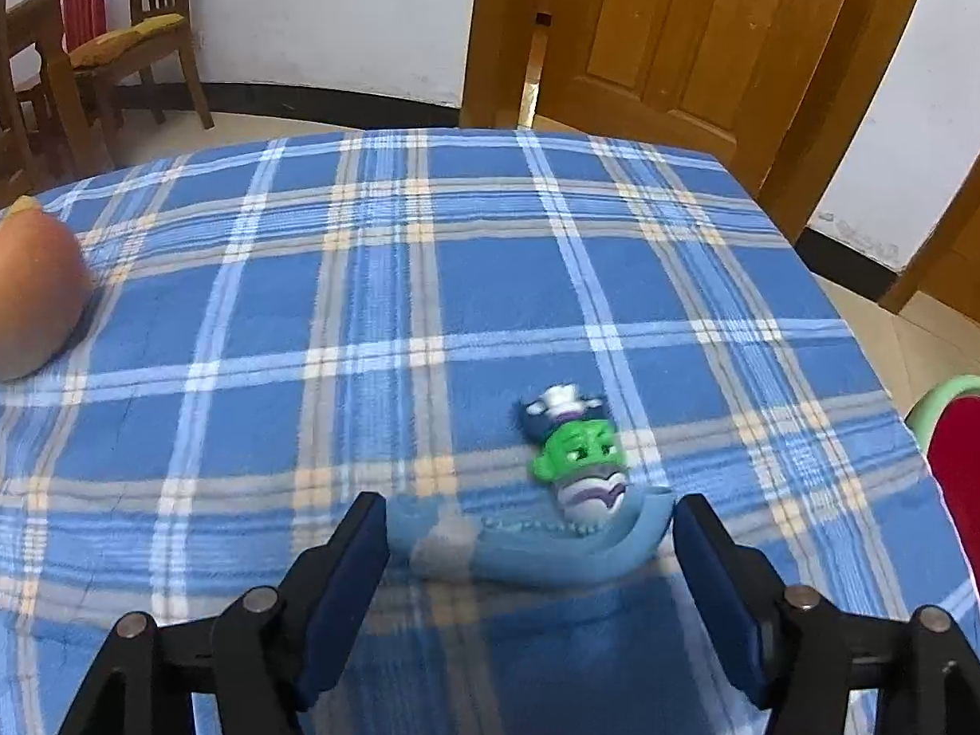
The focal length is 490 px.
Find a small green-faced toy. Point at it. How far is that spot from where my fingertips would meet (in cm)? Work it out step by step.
Where the fingertips would meet: pixel (537, 500), depth ≈ 13.1 cm
Small green-faced toy: pixel (581, 458), depth ≈ 13.5 cm
Forward = object depth − fingertip depth = 13.5 − 13.1 = 0.4 cm
Right of the fingertips ≈ 1.2 cm
Down from the fingertips ≈ -1.1 cm
Total distance = √(forward² + right² + down²) = √(0.4² + 1.2² + (-1.1)²) = 1.7 cm
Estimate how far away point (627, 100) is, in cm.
132.2
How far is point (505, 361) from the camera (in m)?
0.17
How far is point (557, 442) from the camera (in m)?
0.14
